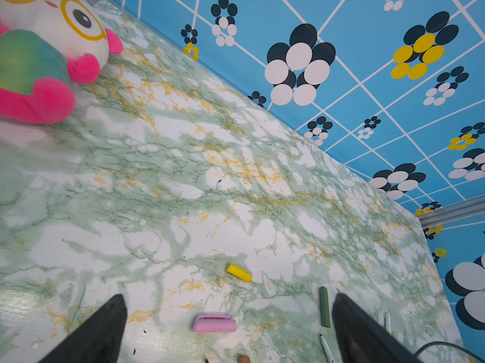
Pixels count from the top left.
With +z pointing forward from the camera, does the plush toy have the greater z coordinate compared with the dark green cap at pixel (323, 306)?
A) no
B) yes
A) no
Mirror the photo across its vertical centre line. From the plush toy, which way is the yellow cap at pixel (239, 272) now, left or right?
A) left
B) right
A) left
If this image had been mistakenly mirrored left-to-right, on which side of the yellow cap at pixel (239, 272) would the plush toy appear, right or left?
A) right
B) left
A) right
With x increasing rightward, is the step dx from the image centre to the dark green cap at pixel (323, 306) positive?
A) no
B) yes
B) yes
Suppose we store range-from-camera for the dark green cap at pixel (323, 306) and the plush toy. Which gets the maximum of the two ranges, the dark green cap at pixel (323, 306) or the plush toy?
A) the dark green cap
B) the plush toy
A) the dark green cap
